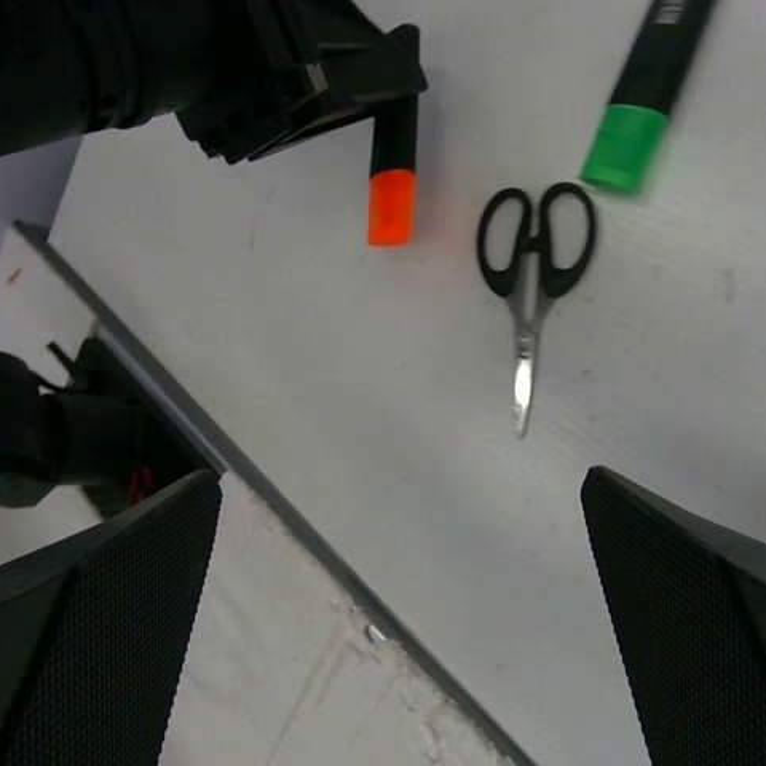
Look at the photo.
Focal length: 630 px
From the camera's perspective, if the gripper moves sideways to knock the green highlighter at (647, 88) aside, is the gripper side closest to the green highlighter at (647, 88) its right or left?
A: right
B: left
A

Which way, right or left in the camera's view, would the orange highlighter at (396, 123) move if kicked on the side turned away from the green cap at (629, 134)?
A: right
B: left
A

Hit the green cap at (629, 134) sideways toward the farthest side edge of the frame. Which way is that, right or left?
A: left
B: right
A

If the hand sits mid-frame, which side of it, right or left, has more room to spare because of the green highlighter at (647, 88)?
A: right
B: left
B

